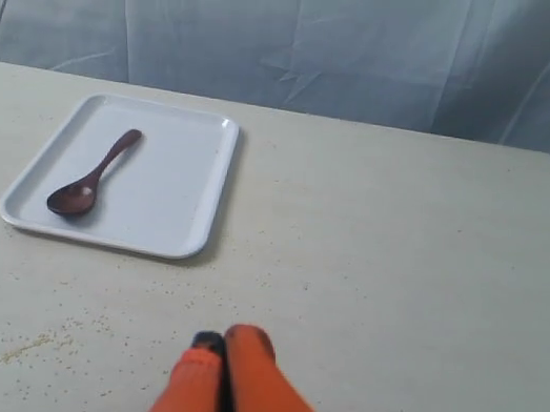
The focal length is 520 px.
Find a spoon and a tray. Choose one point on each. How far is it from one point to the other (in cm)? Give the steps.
Spoon: at (76, 199), depth: about 49.0 cm
Tray: at (155, 209), depth: about 50.7 cm
Gap in the image plane: about 7.3 cm
Depth gap = 50.7 - 49.0 = 1.7 cm
Straight-line distance = sqrt(gap in the image plane^2 + depth gap^2) = sqrt(7.3^2 + 1.7^2) = 7.5 cm
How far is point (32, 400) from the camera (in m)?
0.35
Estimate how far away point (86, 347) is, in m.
0.39
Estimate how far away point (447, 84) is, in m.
0.75
